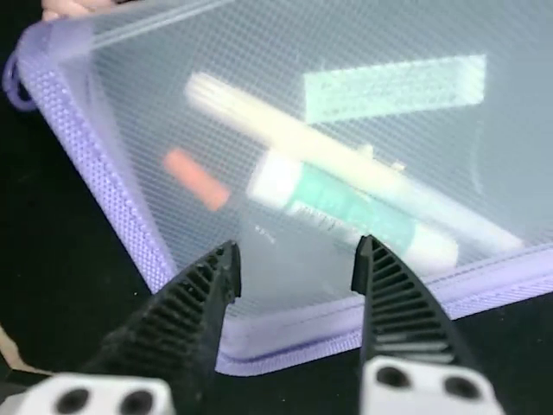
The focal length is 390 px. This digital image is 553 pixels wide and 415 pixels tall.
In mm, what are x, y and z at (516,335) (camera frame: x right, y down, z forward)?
(115, 63, 184)

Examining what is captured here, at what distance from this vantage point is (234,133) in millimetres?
143

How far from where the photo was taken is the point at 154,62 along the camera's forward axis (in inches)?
5.26

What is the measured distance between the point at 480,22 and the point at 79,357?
206 millimetres

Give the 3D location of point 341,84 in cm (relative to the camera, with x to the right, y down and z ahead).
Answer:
(2.5, -4.2, 14.1)

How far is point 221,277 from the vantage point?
11.7 centimetres

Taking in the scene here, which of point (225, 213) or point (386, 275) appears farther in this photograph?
point (225, 213)

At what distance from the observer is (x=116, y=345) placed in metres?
0.086

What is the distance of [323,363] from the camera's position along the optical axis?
182 millimetres

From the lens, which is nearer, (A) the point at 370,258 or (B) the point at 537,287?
(A) the point at 370,258

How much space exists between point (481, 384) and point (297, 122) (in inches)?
3.88

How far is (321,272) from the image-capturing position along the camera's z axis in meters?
0.166

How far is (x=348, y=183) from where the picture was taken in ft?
0.498

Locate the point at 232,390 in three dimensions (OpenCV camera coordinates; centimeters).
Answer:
(-1.8, 8.7, 18.3)

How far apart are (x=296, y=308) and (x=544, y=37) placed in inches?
5.61

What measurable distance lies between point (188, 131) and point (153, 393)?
0.092 metres

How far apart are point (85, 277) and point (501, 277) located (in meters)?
0.175

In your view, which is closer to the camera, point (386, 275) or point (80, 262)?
point (386, 275)

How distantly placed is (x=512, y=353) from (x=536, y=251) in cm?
5.4

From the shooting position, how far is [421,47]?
0.140 m

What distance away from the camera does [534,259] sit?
0.561ft
